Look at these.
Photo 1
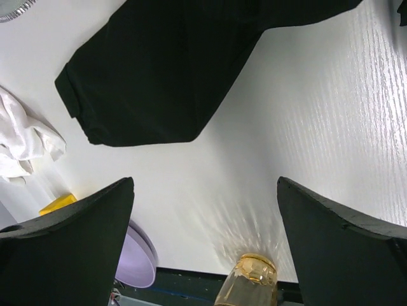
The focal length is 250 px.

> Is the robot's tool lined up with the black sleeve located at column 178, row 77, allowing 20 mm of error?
No.
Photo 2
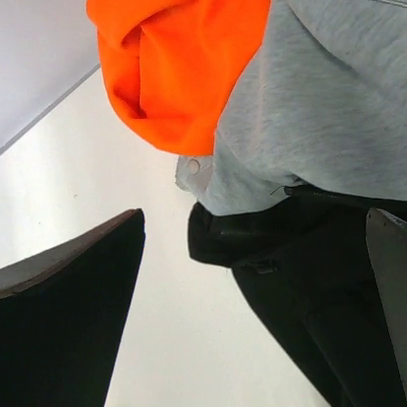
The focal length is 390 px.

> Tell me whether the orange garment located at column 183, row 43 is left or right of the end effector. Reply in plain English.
Hmm, left.
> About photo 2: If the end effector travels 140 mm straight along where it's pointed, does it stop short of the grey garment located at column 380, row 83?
No.
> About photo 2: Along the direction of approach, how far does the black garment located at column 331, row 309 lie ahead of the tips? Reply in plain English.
Roughly 13 mm.
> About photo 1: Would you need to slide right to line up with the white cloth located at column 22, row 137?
No.
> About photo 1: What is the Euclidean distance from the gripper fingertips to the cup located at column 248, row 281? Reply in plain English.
My estimate: 254 mm.
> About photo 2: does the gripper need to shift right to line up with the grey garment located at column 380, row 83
Yes.
